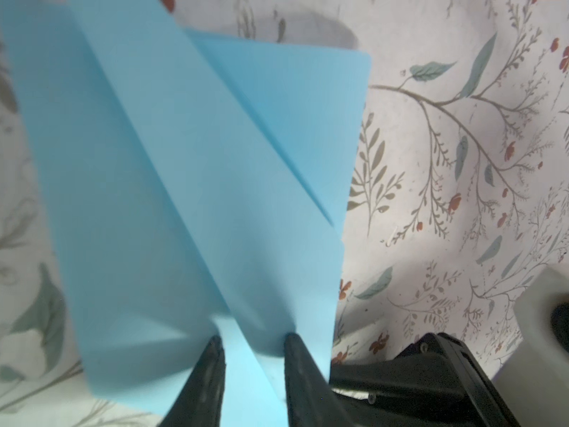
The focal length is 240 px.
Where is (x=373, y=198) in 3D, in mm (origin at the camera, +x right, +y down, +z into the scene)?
(39, -7, 115)

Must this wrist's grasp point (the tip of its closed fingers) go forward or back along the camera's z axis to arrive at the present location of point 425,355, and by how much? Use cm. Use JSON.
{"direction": "forward", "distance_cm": 4.4}

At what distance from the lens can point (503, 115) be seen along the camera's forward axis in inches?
5.89

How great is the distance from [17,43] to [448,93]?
15.0cm

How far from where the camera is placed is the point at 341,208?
103mm

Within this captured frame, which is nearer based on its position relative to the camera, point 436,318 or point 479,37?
point 479,37

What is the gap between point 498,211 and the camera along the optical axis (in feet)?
0.628

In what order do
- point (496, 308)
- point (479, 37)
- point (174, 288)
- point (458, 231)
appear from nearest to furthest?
point (174, 288), point (479, 37), point (458, 231), point (496, 308)

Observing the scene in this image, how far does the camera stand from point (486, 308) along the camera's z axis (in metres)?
0.255

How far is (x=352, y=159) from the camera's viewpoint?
99 mm

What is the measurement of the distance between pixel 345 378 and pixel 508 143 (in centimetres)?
16.4

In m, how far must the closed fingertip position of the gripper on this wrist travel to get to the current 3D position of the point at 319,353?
0.035

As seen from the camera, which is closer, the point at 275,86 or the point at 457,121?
the point at 275,86

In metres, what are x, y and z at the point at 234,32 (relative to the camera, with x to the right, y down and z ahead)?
(-0.014, -0.046, 0.063)

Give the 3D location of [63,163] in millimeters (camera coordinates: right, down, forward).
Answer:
(-53, -11, 51)

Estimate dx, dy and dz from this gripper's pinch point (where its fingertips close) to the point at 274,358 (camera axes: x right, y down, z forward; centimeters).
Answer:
(0.7, 0.9, 1.1)

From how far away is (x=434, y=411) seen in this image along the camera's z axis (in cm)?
12.7

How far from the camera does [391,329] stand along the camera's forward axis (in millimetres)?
169

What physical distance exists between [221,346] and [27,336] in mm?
57

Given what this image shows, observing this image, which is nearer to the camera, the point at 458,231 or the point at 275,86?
the point at 275,86

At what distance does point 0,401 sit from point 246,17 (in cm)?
12.3

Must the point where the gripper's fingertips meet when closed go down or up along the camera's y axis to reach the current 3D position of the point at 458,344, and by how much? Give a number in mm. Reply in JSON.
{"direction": "down", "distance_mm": 24}

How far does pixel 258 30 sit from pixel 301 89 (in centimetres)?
2.0

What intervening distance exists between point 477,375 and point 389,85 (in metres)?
0.147

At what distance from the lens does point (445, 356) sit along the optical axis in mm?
140

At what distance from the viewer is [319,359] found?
11.4 cm

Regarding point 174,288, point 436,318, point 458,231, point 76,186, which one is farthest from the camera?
point 436,318
